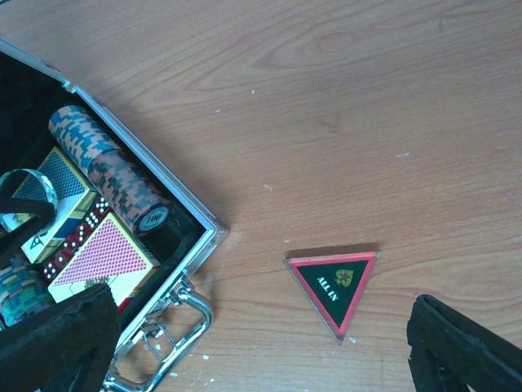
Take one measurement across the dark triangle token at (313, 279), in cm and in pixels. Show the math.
Actual size ≈ 5.3 cm
Edge pixels: (288, 269), (359, 299)
Size in the image = √((359 − 288)² + (299 − 269)²) = 77 px
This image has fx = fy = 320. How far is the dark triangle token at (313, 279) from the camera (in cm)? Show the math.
Depth = focal length × actual size ÷ size in the image = 320 × 5.3 ÷ 77 = 22.0 cm
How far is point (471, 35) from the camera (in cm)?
22.9
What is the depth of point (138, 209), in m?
0.241
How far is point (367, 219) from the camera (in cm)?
23.2
